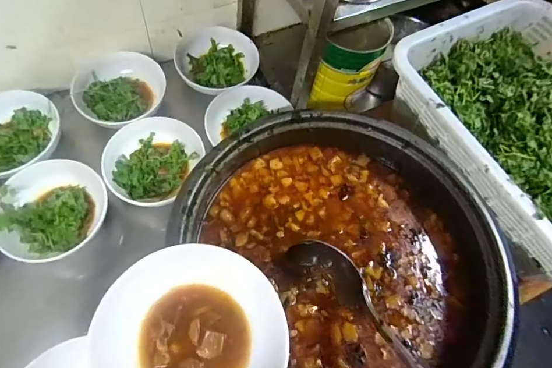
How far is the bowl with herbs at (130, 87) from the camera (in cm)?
75.6
